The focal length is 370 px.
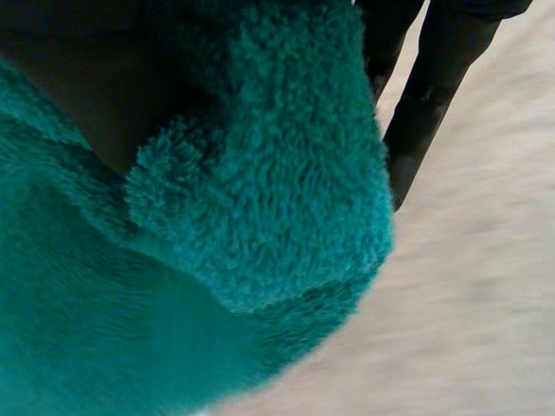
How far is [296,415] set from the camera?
0.48m

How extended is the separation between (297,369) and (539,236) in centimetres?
35.9

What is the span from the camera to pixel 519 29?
0.61 m

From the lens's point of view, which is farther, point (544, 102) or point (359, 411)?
point (544, 102)

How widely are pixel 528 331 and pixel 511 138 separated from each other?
0.878 feet

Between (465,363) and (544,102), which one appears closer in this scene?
(465,363)

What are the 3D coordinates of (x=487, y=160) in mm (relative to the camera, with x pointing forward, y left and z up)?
(543, -302, 68)

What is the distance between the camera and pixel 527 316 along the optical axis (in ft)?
1.51

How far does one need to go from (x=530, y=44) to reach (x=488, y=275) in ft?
1.26

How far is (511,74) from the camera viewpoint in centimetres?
58.4

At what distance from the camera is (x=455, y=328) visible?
1.551ft

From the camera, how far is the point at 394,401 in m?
0.46

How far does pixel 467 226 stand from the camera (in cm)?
51.6

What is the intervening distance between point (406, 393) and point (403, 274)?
147 millimetres

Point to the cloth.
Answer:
(250, 217)

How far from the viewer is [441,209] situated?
1.745 feet

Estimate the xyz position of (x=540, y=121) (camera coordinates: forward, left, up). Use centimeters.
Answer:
(54.6, -38.0, 12.5)
